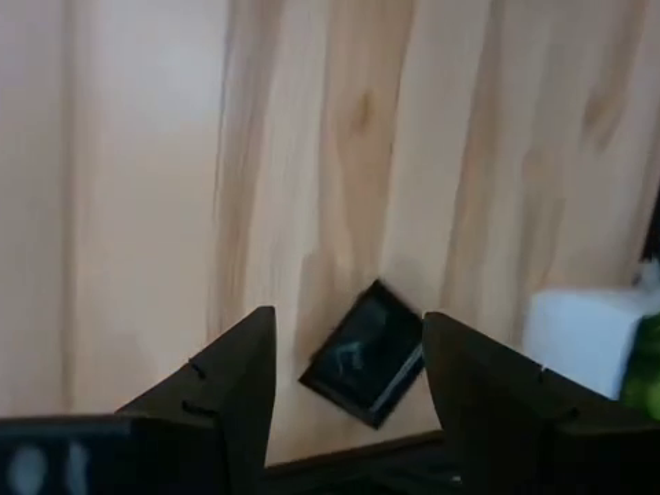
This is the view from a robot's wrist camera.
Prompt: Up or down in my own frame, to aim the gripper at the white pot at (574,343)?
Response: Down.

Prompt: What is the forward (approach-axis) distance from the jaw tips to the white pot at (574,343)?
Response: ~12.0 centimeters.

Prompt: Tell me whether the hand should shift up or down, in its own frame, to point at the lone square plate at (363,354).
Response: Down.

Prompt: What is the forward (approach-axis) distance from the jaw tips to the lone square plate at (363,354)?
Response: ~10.2 centimeters.

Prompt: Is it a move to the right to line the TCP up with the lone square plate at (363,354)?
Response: Yes.

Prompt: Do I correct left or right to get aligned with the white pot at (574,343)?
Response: Right.

